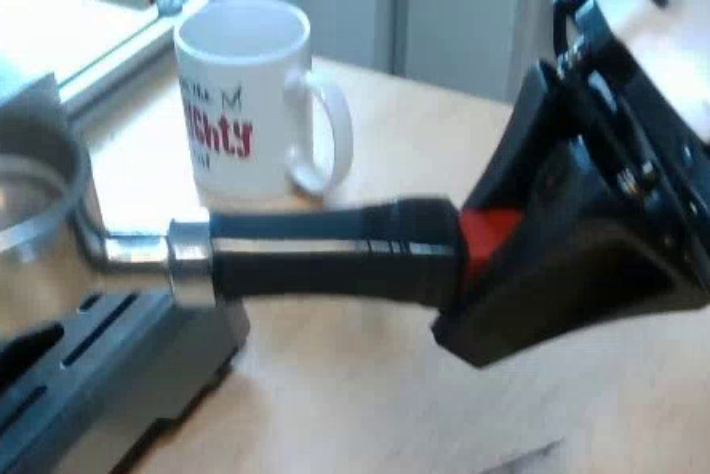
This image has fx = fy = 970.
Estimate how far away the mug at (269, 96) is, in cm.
60.1
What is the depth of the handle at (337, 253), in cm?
27.0
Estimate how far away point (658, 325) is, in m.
0.523
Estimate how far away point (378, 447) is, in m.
0.463
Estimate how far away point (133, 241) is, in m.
0.268
